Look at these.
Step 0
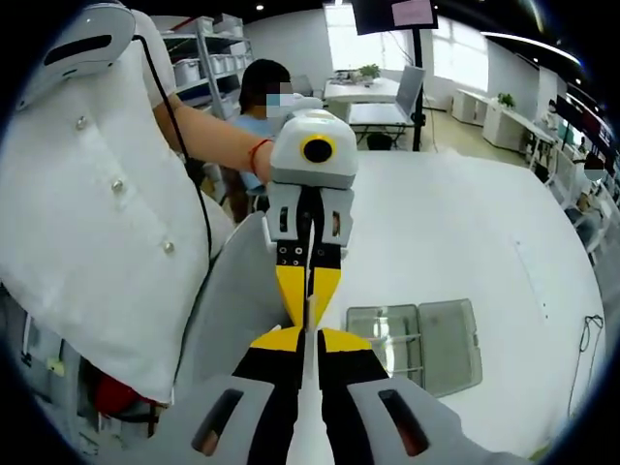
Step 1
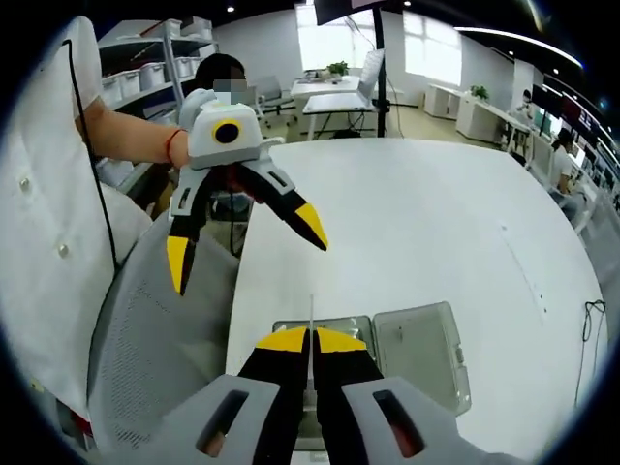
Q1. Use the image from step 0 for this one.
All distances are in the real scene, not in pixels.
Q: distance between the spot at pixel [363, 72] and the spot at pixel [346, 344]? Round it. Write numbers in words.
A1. three hundred thirty-seven centimetres

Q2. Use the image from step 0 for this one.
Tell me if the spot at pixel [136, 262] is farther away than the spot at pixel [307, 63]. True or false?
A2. false

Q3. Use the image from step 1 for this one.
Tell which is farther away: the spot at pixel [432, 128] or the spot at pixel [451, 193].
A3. the spot at pixel [432, 128]

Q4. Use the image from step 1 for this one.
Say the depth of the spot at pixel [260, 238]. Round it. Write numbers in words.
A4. thirty-eight centimetres

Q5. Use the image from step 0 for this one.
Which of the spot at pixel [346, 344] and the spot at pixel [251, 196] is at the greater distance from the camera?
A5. the spot at pixel [251, 196]

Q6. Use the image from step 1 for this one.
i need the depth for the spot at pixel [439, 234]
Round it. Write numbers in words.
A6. thirty-four centimetres

